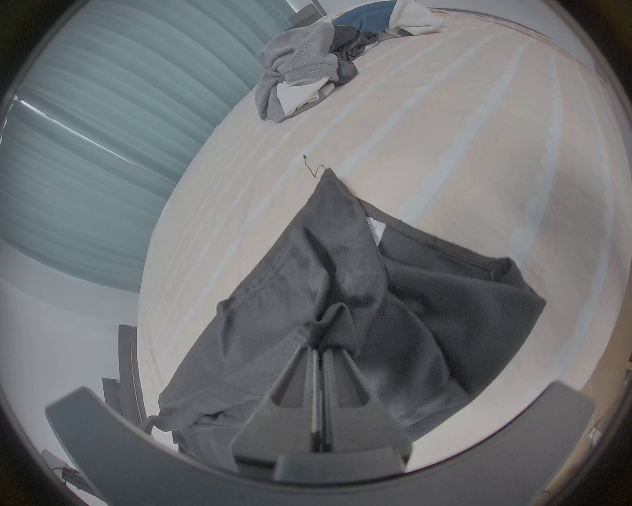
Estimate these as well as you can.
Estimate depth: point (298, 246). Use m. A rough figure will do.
I'd say 0.14m.
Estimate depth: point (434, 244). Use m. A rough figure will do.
I'd say 0.10m.
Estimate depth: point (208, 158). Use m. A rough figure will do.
I'd say 0.53m.
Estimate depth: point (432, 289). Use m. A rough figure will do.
I'd say 0.09m.
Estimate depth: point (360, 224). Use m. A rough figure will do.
I'd say 0.12m.
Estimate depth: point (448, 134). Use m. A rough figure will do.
I'd say 0.11m.
